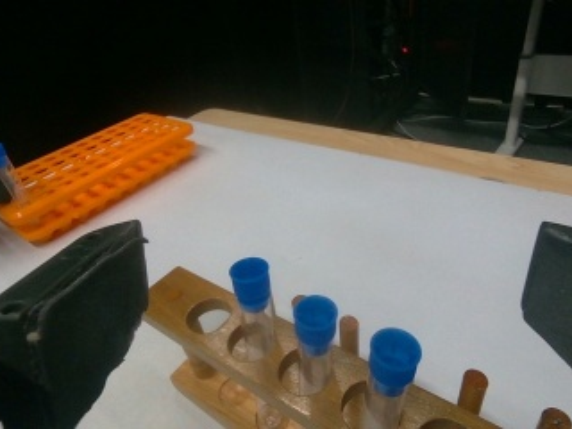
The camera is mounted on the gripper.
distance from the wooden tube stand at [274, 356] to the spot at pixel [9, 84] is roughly 1.11 metres
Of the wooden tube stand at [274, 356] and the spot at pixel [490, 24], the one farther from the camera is the spot at pixel [490, 24].
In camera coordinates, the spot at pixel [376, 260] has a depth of 0.33 metres.
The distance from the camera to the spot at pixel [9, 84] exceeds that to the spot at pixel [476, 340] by 0.71 metres.
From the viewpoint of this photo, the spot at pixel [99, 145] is 0.51 metres away.
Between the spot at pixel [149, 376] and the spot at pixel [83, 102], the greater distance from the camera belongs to the spot at pixel [83, 102].
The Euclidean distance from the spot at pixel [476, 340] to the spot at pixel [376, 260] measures 0.10 metres.
